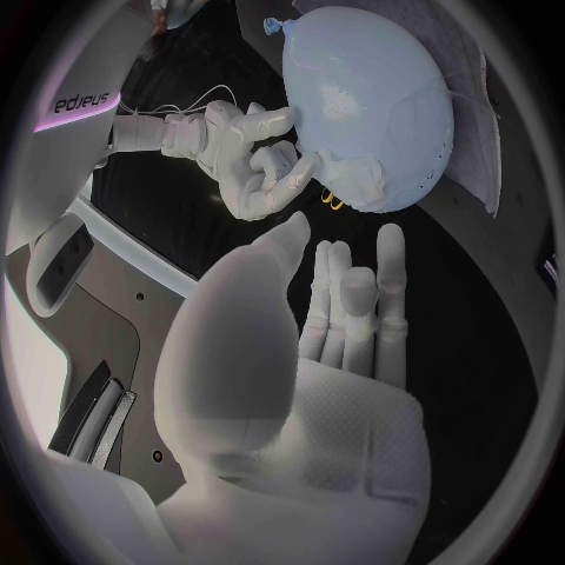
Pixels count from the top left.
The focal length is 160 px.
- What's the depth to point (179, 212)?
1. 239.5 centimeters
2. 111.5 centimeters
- 2
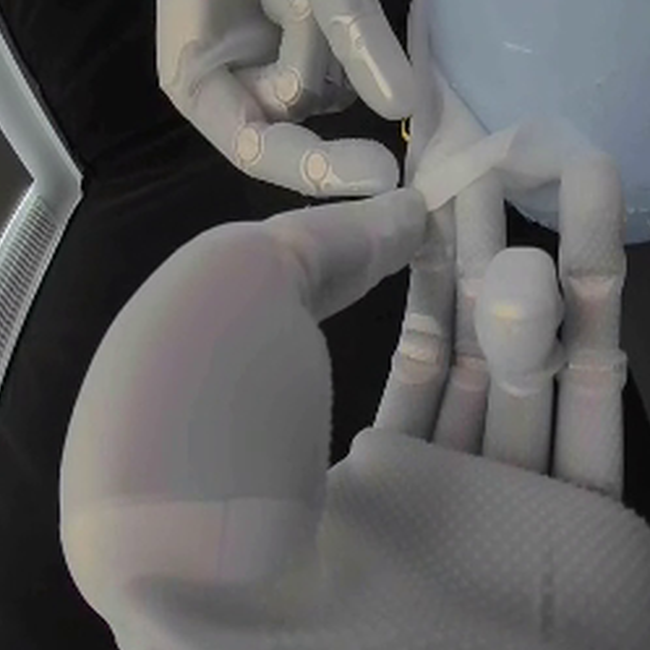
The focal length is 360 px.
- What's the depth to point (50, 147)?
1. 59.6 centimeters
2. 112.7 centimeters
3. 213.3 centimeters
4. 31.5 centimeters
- 2
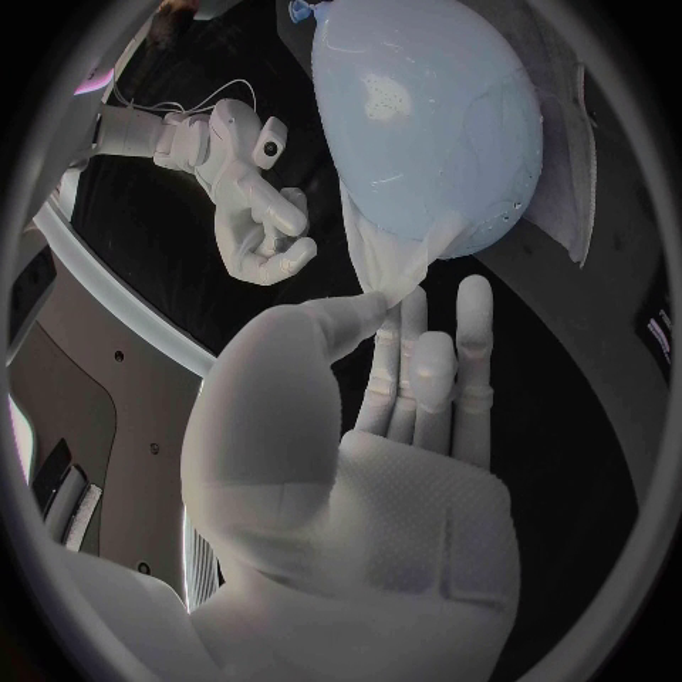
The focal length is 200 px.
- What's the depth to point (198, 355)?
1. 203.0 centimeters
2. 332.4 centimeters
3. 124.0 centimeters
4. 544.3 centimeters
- 3
